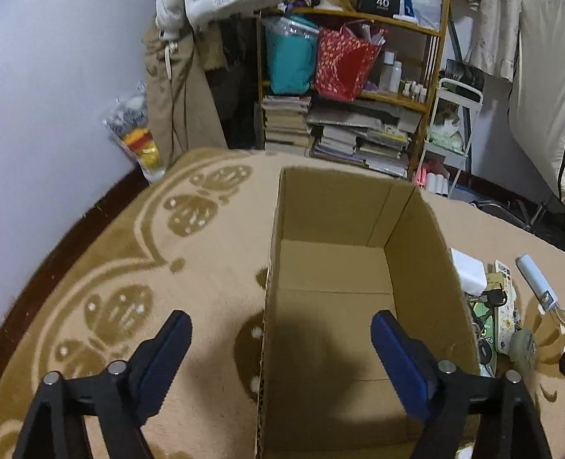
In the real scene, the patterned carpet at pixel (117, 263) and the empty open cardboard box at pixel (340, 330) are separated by 31.0 cm, point to point.
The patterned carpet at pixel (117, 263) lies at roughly 31.8 cm from the camera.
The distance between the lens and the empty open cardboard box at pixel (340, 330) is 24.5 cm.
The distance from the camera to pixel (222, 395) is 20.0 cm.
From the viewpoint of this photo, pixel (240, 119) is 111.5 cm away.
